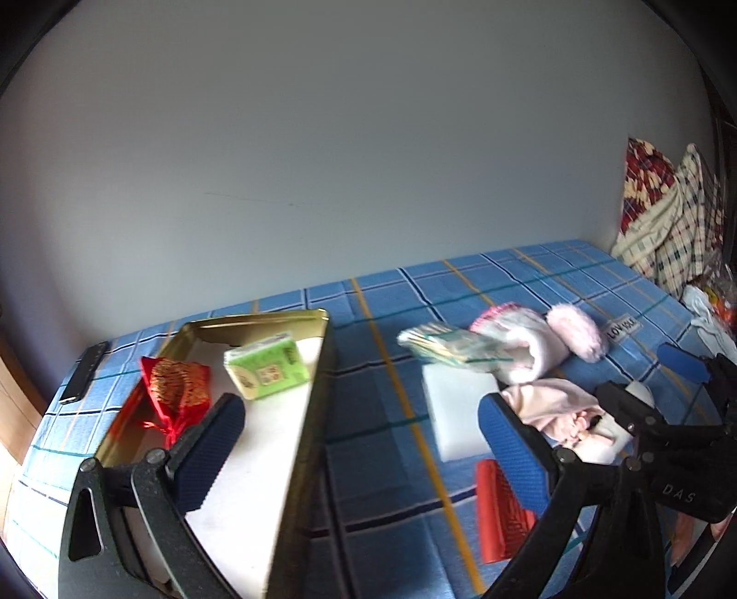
further back: the point at (145, 281) or the point at (189, 342) - the point at (145, 281)
Euclidean distance the point at (412, 491) to the point at (189, 342) - 30.3 centimetres
estimated depth of the point at (299, 177) - 35.5 centimetres
